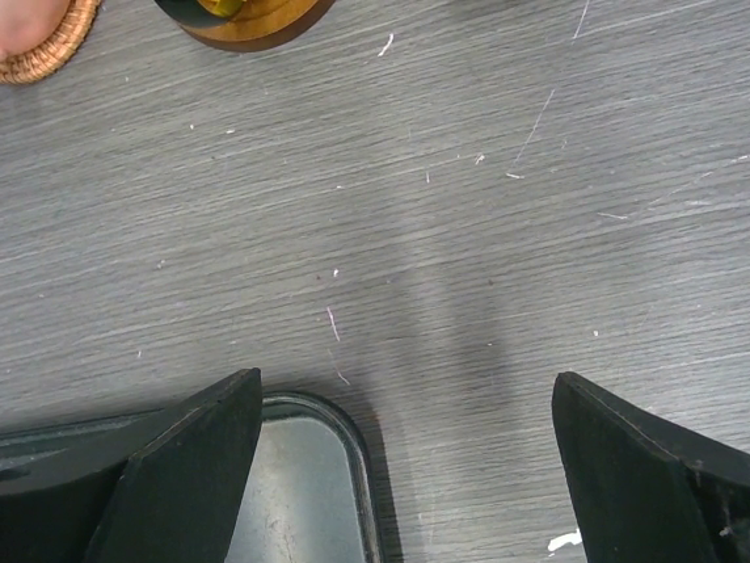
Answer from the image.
The off-center distance of the bare woven coaster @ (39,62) from the gripper centerline is 19 cm to the left.
The bare woven coaster appears at a camera distance of 27 cm.
